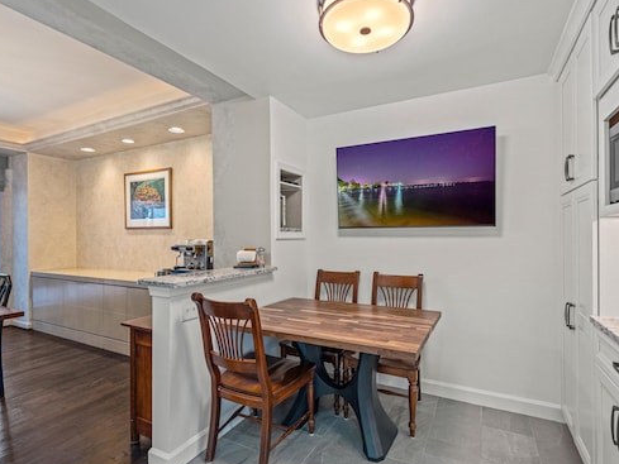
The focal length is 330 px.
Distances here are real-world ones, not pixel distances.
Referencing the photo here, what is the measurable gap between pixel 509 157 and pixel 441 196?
57 centimetres

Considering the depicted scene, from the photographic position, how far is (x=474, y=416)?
8.09 ft

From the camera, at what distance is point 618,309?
1.58 metres

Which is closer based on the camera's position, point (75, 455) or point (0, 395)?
point (75, 455)

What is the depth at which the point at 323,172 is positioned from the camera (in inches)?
131

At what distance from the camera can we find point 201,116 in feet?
11.7

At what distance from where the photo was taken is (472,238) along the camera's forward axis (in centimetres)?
270

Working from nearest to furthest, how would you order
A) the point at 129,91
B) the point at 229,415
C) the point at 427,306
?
the point at 229,415, the point at 427,306, the point at 129,91

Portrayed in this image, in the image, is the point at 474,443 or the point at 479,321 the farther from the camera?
the point at 479,321

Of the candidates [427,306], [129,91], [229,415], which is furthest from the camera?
[129,91]

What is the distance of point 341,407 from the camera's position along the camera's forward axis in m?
2.58

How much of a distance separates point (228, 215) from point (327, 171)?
1044 mm

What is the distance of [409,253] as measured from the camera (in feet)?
9.64

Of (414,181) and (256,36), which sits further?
(414,181)

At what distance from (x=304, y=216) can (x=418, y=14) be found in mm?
1917

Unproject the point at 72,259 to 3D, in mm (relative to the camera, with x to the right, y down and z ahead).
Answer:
(-3745, 451, 5381)

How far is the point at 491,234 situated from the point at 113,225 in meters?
4.96

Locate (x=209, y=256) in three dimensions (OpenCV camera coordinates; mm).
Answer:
(-969, 239, 3276)

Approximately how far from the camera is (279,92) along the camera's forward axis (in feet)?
9.40

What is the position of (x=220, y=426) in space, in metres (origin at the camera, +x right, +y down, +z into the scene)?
(-0.59, 1.30, 2.20)

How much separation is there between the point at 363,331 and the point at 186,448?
1.29 metres

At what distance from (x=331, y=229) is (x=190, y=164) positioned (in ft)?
7.07

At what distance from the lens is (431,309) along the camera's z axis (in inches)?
112
